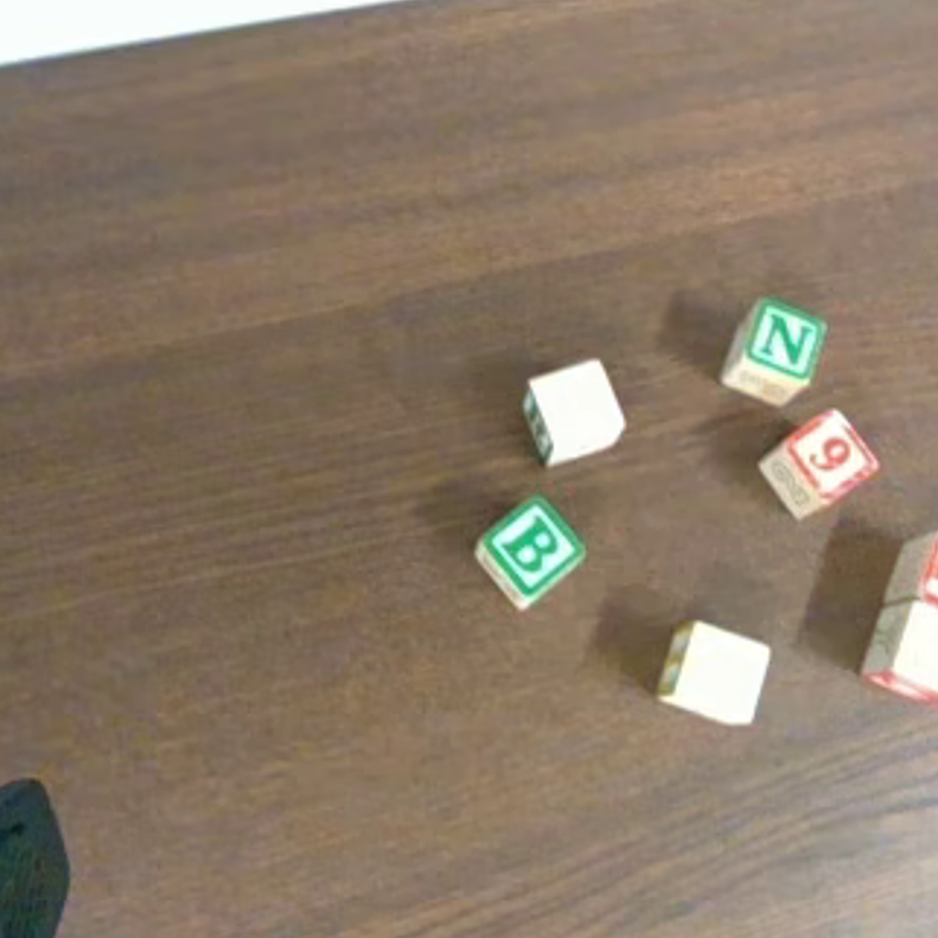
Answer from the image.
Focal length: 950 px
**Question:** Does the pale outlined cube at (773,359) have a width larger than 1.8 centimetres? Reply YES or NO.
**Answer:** YES.

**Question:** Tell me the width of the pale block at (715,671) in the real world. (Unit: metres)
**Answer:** The real width of the pale block at (715,671) is roughly 0.04 metres.

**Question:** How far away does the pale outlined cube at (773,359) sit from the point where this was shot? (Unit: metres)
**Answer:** The distance between the lens and the pale outlined cube at (773,359) is 0.39 metres.

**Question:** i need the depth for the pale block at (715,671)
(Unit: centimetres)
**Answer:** The distance from the camera to the pale block at (715,671) is 36 centimetres.

